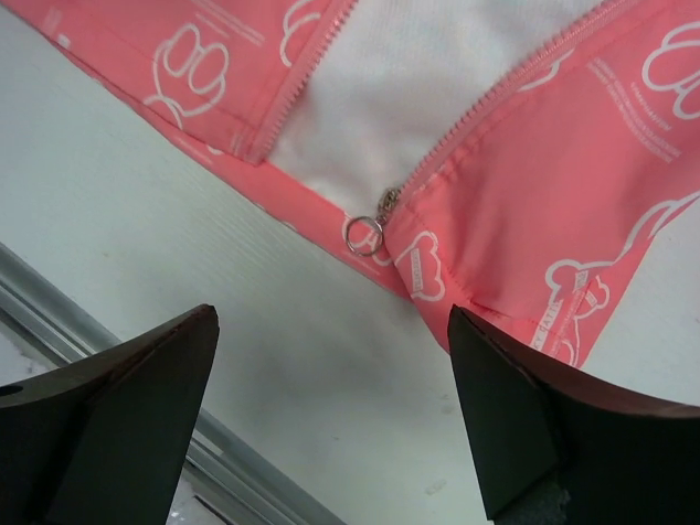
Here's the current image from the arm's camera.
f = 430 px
Estimate, in the real 3D scene, the distance from pixel (x=229, y=470) to pixel (x=545, y=71). Use inches. Roughly is fine. Return JSON. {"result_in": 11}
Depth to pixel (x=229, y=470), please. Use inches. Roughly is fine. Return JSON. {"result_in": 10}
Camera-to-pixel (x=648, y=171) range (inches)? Roughly is fine. Return JSON. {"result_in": 7}
Distance from camera: which is greater, pixel (x=545, y=71) or pixel (x=150, y=239)? Return JSON. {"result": "pixel (x=150, y=239)"}
Report the depth value at pixel (x=560, y=244). Use inches. Roughly is fine. Return JSON. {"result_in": 7}
